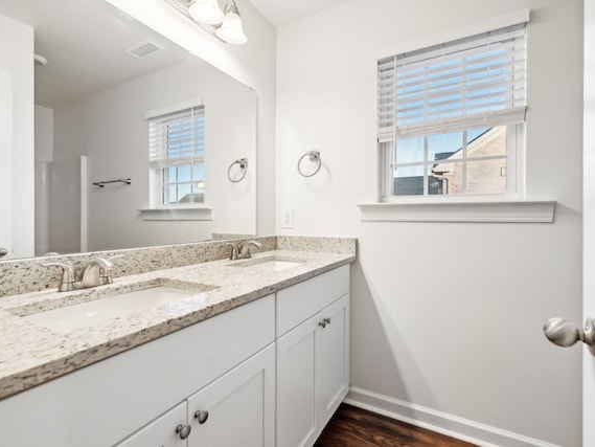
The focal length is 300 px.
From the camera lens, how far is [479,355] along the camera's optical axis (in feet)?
4.81

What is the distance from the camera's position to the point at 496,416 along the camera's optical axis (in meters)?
1.43

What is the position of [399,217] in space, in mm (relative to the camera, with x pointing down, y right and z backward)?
(-34, 550, -1602)

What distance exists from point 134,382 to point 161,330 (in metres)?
0.11

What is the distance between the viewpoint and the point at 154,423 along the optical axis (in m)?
0.65

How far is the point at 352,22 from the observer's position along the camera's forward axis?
1.75 metres

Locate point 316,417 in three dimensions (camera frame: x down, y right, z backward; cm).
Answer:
(87, 8, -134)

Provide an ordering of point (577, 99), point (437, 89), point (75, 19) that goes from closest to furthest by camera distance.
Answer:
point (75, 19) < point (577, 99) < point (437, 89)

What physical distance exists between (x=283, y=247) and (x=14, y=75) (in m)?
1.45

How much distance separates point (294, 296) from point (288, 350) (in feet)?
0.65

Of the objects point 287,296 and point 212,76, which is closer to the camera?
point 287,296

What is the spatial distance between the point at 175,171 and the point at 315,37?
4.07 feet

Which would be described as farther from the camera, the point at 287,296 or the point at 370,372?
the point at 370,372

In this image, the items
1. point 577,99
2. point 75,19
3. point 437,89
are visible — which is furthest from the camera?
point 437,89

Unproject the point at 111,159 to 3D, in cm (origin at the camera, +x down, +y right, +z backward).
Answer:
(-25, -72, -116)

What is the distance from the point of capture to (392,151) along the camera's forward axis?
5.62 feet

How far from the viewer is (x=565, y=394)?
1308mm

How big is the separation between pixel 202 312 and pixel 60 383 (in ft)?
0.98

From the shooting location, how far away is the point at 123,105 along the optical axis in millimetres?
1191

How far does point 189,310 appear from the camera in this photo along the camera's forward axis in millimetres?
734

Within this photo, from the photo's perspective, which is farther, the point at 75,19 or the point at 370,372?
the point at 370,372

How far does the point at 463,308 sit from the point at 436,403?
529mm

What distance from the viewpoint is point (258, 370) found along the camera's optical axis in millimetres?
974
